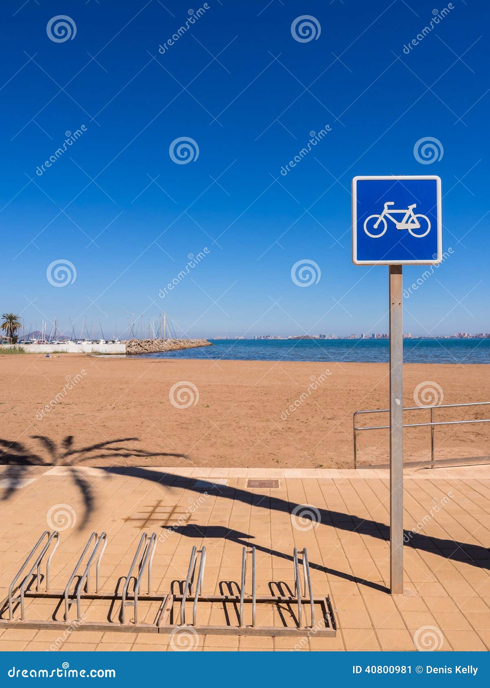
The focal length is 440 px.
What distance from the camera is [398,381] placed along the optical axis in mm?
3514

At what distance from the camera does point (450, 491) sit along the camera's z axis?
19.9ft

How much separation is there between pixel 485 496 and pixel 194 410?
9263mm

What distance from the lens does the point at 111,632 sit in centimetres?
318

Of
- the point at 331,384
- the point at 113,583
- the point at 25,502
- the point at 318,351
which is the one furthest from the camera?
the point at 318,351

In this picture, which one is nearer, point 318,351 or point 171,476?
point 171,476

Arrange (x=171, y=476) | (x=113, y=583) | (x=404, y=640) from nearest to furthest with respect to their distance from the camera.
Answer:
(x=404, y=640)
(x=113, y=583)
(x=171, y=476)

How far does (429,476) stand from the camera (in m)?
6.73

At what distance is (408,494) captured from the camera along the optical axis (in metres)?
6.01

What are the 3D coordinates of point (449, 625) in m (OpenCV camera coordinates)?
(1.52, 2.09, 3.23)

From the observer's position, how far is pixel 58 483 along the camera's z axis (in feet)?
21.6

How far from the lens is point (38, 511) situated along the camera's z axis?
5.47 meters

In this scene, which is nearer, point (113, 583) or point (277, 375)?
point (113, 583)

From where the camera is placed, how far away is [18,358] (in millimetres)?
41312

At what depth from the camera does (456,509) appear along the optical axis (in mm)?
5441

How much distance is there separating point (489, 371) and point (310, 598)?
105ft

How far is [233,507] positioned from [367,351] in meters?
59.0

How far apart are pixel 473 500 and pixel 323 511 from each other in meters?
2.05

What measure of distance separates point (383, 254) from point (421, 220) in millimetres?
414

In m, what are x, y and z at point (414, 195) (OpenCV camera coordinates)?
(1.37, -1.20, 3.53)

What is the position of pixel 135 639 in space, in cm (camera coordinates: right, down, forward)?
(-78, 210, 310)

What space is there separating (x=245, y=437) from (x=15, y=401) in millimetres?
9469

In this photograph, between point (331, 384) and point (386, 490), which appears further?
point (331, 384)
